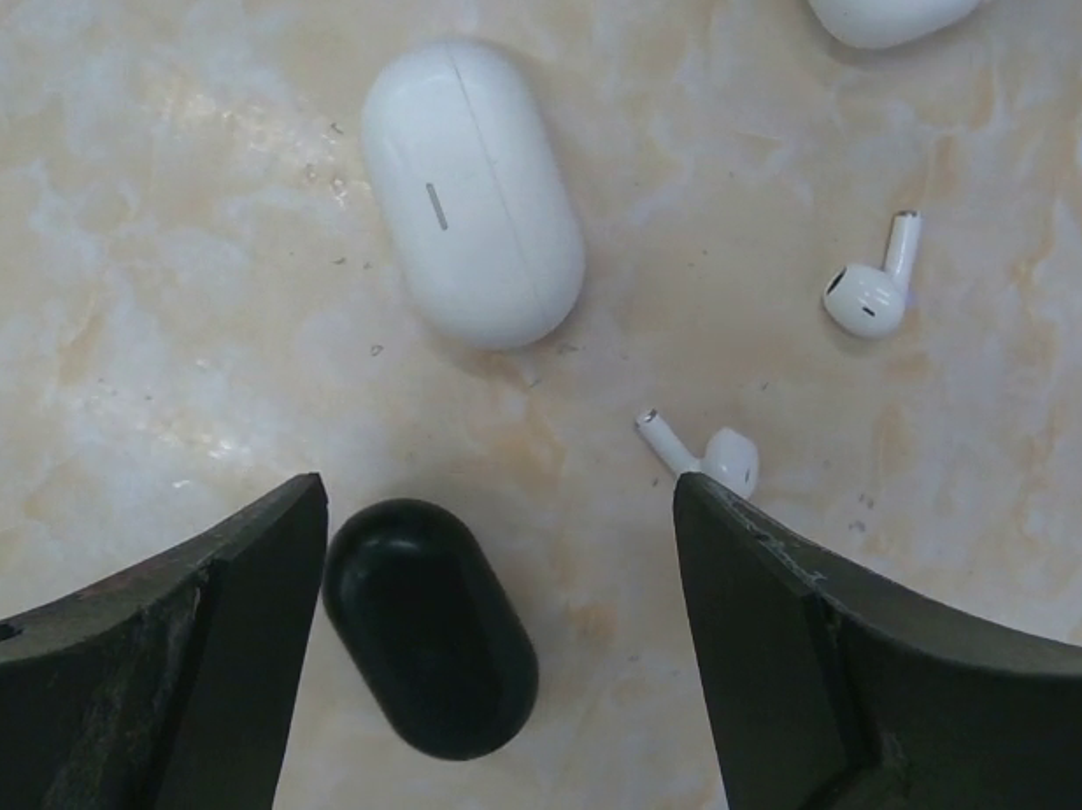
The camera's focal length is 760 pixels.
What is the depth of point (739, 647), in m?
0.11
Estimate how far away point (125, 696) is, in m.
0.07
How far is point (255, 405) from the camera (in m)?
0.19
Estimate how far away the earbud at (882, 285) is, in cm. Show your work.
Physical size ≈ 2.6 cm
Edge pixels: (841, 327), (916, 251)
Apparent size = √((916 − 841)² + (327 − 251)²) = 107 px
Depth = focal length × physical size / apparent size = 760 × 2.6 / 107 = 18.5 cm
